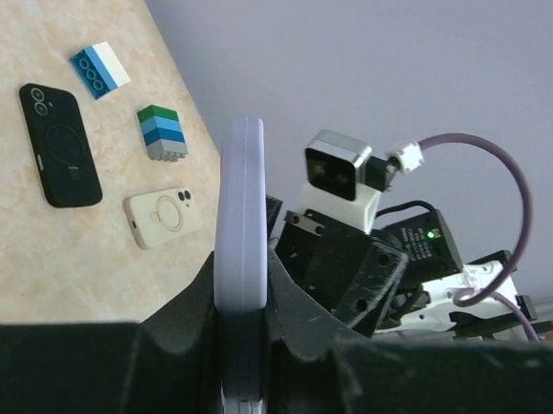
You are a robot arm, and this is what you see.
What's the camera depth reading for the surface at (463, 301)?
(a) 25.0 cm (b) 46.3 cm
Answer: b
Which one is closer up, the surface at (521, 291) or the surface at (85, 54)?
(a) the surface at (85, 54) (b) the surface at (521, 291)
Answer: a
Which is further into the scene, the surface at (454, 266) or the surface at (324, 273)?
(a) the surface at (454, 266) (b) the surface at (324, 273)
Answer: a
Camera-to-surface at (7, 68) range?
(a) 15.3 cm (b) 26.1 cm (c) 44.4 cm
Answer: c
